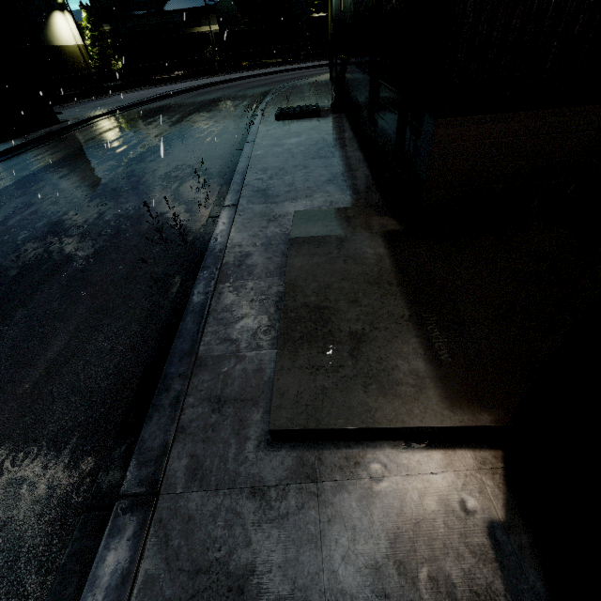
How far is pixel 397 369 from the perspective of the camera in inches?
110

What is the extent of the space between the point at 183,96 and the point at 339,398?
31.8 m

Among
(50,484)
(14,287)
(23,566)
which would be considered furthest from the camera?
(14,287)

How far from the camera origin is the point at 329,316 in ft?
11.1

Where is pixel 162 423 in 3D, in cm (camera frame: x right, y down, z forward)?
(-129, 115, 281)

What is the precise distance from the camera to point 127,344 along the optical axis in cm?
404

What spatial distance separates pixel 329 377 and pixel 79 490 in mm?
2470

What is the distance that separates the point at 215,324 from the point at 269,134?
10.0 metres

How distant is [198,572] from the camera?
2.01 metres

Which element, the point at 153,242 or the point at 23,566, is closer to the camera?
the point at 23,566

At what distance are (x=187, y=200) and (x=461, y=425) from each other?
7719mm

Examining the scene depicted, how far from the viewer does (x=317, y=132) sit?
430 inches

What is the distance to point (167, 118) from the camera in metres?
17.9

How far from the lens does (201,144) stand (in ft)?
40.4

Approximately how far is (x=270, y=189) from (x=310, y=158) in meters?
2.36

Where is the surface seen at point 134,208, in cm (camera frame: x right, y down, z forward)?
(-424, -237, 770)

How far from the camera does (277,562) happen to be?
79.2 inches

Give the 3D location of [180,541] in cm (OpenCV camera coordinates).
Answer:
(-85, 172, 214)

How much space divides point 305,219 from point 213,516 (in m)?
4.62

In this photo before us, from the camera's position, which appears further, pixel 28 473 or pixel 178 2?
pixel 178 2

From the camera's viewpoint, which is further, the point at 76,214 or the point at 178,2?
the point at 178,2

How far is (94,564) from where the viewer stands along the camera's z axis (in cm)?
206

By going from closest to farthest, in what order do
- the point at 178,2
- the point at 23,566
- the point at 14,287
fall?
the point at 23,566, the point at 14,287, the point at 178,2
